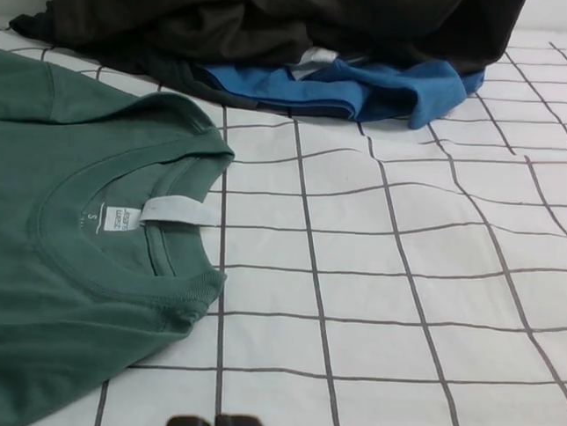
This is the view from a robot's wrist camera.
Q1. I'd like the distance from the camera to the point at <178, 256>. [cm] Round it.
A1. 41 centimeters

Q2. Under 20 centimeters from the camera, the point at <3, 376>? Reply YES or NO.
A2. NO

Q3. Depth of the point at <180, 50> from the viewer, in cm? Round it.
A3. 60 centimeters

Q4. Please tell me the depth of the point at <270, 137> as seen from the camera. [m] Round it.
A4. 0.54 meters

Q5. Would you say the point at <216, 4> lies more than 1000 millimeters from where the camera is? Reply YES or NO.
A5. NO

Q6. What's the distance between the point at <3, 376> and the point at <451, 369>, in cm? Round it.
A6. 19 centimeters

